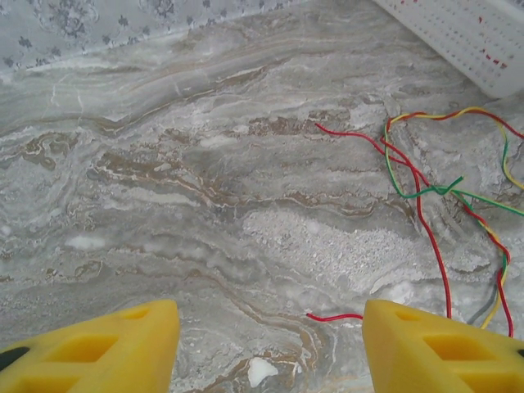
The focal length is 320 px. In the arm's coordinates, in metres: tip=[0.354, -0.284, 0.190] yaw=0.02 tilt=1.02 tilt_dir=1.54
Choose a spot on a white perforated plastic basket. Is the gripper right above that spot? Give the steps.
White perforated plastic basket: at (477, 34)
Going straight down, the gripper lands at: (252, 370)
Offset right in the image ≈ 0.249 m
Offset up in the image ≈ 0.336 m
Image right, in the arm's axes = (cos(yaw), sin(yaw)) = (cos(0.02), sin(0.02)) = (1.000, 0.020)
Image up, in the arm's axes = (-sin(yaw), cos(yaw)) = (-0.020, 1.000)
Move = offset right * image right + offset up * image up = 0.249 * (1.000, 0.020) + 0.336 * (-0.020, 1.000) = (0.242, 0.341) m
Target = tip + move = (0.354, -0.284) + (0.242, 0.341) = (0.596, 0.057) m
Length of the move = sqrt(0.242^2 + 0.341^2) = 0.418 m
Lined up (within 0.02 m)? 0.418 >= 0.02, so no
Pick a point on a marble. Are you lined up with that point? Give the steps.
Marble: at (169, 171)
Going straight down, the gripper lands at: (252, 370)
Offset right in the image ≈ -0.087 m
Offset up in the image ≈ 0.173 m
Image right, in the arm's axes = (cos(yaw), sin(yaw)) = (cos(0.02), sin(0.02)) = (1.000, 0.020)
Image up, in the arm's axes = (-sin(yaw), cos(yaw)) = (-0.020, 1.000)
Move = offset right * image right + offset up * image up = -0.087 * (1.000, 0.020) + 0.173 * (-0.020, 1.000) = (-0.090, 0.171) m
Target = tip + move = (0.354, -0.284) + (-0.090, 0.171) = (0.264, -0.113) m
Length of the move = sqrt((-0.090)^2 + 0.171^2) = 0.193 m
Lined up (within 0.02 m)? 0.193 >= 0.02, so no
